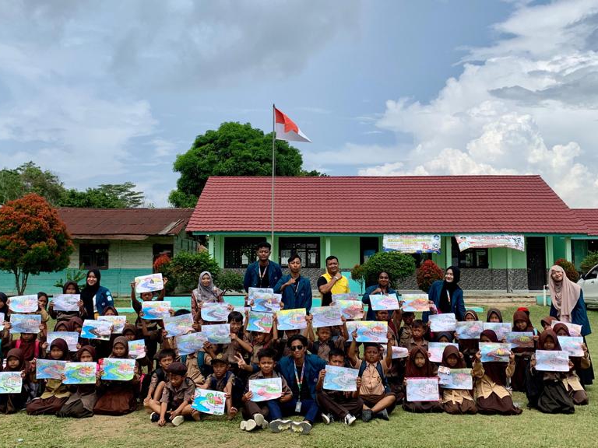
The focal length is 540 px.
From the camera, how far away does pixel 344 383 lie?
5326mm

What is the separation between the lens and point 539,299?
16.2 m

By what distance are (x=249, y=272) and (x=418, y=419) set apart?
2.81m

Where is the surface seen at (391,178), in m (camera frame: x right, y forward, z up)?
(4.03, 23.39, 1.99)

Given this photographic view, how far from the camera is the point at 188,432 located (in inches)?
198

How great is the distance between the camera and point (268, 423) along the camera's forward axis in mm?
5166

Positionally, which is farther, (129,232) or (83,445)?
(129,232)

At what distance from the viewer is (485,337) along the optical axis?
609 centimetres

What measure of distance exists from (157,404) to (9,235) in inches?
501

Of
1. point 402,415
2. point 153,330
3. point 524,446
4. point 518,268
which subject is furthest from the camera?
point 518,268

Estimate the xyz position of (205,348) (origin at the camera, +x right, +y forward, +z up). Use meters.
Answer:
(-1.02, 5.88, -1.36)

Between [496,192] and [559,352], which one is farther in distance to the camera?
[496,192]

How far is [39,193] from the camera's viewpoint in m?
35.5

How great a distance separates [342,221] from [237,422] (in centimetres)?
1515

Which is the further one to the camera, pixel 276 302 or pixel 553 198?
pixel 553 198

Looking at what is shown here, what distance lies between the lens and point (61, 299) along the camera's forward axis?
684cm

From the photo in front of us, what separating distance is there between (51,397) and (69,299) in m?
1.42

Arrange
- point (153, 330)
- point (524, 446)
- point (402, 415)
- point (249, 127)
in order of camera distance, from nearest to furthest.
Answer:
point (524, 446), point (402, 415), point (153, 330), point (249, 127)

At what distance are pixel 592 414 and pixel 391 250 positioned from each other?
534 inches

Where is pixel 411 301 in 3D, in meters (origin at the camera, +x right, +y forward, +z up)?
(1.43, 6.82, -0.99)

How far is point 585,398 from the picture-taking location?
5741 mm

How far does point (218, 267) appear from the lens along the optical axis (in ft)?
57.9

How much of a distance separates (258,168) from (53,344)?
23282mm
